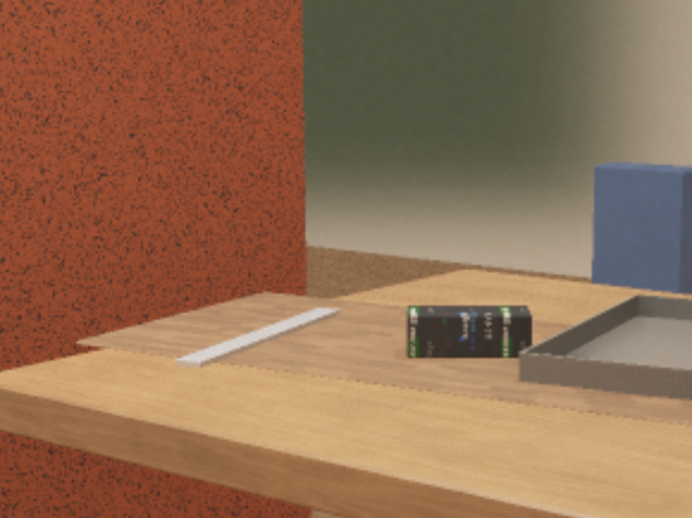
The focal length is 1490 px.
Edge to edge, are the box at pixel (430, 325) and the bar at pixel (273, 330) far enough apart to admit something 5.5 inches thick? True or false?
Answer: false
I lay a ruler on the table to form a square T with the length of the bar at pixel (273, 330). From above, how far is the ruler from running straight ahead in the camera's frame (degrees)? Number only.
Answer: 63
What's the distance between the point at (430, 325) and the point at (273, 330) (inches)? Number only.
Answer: 5.2
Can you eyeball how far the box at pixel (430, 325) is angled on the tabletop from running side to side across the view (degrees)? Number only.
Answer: 2
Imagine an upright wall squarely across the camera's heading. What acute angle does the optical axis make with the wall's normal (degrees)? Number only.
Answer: 9
